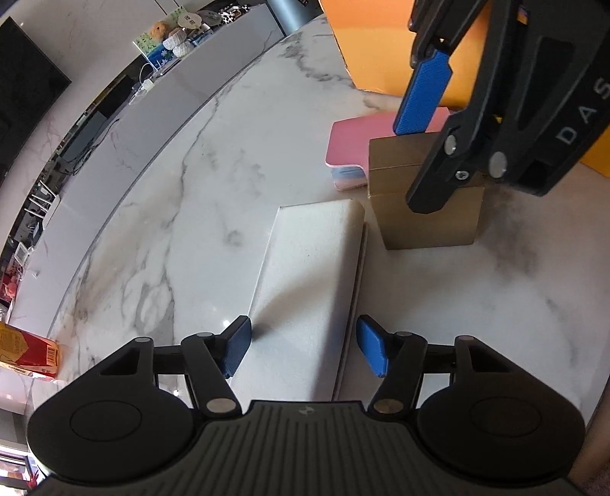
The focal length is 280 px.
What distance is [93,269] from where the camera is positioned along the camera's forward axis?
13.27 inches

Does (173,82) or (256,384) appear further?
(173,82)

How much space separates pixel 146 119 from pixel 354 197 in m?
1.501

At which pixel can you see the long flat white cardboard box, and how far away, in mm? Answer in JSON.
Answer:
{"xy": [309, 294], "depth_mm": 153}

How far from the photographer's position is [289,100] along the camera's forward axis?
30.7cm

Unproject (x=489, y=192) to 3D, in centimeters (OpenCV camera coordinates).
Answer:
(12.8, -4.4, 16.5)

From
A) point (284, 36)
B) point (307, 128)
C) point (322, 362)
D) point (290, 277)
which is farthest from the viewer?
point (284, 36)

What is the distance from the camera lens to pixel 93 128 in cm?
122.4

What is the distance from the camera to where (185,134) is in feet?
1.253

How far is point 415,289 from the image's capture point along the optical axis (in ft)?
0.528

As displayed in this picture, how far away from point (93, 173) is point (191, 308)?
4.689 ft

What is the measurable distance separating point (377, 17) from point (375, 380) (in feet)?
0.857

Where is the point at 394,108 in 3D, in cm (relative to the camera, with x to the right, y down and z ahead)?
(8.4, -13.7, 23.3)

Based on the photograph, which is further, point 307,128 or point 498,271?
point 307,128

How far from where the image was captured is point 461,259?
0.512ft

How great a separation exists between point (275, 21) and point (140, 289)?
193.1cm

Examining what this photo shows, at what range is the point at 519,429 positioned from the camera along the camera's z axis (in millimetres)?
40

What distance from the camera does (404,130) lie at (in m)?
0.139
